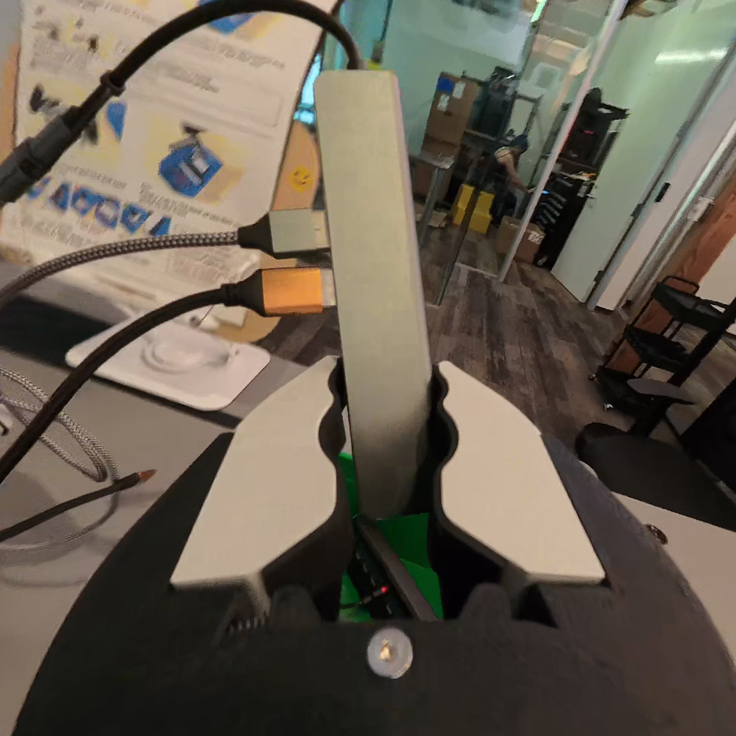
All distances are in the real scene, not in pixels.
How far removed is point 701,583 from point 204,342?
79.9cm

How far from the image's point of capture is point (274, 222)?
118 millimetres

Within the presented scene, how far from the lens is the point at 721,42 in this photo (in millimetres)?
2868

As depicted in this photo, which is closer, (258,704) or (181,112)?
(258,704)

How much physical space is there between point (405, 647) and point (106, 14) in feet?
1.898

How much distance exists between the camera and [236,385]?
56.6 cm

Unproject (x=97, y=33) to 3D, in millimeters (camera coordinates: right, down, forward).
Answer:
(-261, -323, 409)

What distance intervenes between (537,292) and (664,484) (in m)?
3.155

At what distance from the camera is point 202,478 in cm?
8.3

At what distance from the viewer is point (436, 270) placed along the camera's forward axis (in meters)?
3.675

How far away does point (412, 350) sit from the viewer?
116 mm

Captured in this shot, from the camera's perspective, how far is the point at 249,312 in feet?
1.418

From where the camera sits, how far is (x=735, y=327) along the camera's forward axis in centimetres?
401.8

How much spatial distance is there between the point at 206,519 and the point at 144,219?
0.452m

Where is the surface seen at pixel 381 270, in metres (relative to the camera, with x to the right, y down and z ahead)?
(0.004, -0.029, 0.116)

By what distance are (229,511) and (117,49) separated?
1.704 feet

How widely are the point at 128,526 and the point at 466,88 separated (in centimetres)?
610.3

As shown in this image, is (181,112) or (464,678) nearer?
(464,678)

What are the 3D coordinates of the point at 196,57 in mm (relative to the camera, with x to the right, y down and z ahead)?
(-164, -298, 398)

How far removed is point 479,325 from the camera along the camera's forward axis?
2.799m
